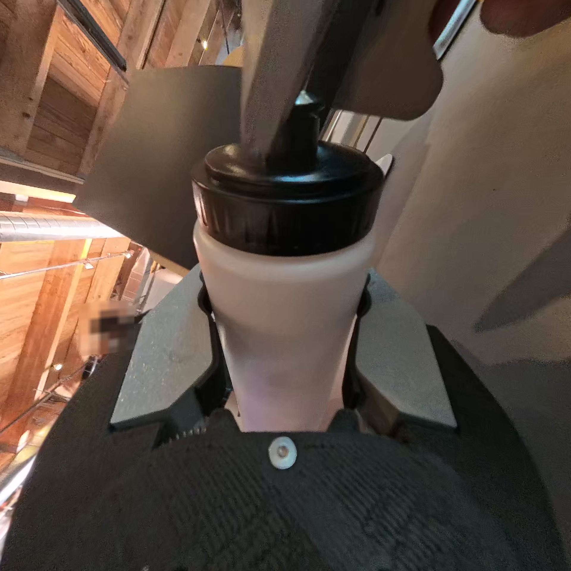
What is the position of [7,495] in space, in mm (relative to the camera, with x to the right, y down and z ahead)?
(-3968, 2995, 3424)

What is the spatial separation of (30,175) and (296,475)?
327.4 cm

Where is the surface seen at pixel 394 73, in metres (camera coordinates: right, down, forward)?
(0.050, -0.097, 0.110)

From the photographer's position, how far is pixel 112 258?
479.3 cm

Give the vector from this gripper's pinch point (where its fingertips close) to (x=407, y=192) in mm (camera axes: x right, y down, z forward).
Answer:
(133, -87, 108)

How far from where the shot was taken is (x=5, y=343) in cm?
344.1

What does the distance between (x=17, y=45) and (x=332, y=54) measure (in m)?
3.670

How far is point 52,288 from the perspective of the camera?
3686 millimetres

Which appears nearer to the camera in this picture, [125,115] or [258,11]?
[258,11]

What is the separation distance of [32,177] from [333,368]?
3241mm

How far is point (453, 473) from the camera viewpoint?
0.164 feet

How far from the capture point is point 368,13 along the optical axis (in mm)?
98

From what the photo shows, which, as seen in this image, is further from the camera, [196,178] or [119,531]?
[196,178]

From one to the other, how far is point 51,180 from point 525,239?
3.466 metres

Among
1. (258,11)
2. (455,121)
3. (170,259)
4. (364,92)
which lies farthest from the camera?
(170,259)

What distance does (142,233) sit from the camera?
1.180 feet

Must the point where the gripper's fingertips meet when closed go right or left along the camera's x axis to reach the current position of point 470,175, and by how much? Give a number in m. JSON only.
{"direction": "right", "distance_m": 0.143}

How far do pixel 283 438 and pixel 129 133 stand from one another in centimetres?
55.0

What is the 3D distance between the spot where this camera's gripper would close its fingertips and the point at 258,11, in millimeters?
117

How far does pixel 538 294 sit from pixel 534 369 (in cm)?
3.6

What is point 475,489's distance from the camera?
4.8cm

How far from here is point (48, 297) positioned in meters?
3.703

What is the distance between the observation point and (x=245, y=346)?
10.0cm

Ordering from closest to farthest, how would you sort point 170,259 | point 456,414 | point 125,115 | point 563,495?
point 456,414, point 563,495, point 170,259, point 125,115

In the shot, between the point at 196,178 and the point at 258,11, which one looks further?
the point at 196,178

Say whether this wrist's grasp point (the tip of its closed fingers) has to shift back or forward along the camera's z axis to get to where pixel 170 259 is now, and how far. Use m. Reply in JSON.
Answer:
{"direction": "forward", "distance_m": 0.181}

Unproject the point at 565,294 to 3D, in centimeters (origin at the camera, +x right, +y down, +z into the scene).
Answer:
(12.3, 0.4, 10.5)
